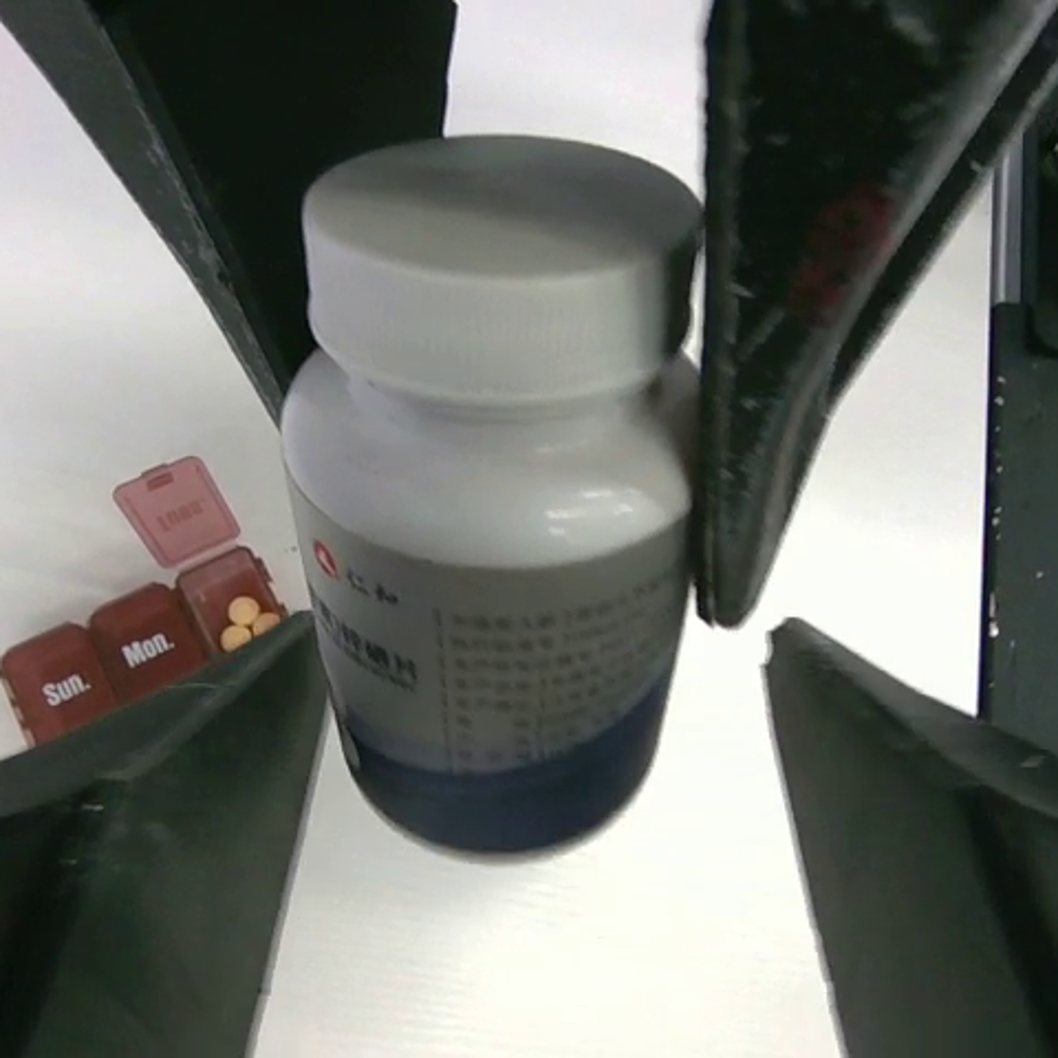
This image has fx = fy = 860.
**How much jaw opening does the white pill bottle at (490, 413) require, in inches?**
1.6 in

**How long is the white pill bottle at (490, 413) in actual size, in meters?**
0.087 m

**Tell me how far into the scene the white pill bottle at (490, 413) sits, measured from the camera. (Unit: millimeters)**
76 mm

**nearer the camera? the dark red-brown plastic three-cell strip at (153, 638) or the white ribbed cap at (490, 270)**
the white ribbed cap

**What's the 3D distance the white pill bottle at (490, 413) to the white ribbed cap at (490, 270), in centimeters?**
1.2 cm

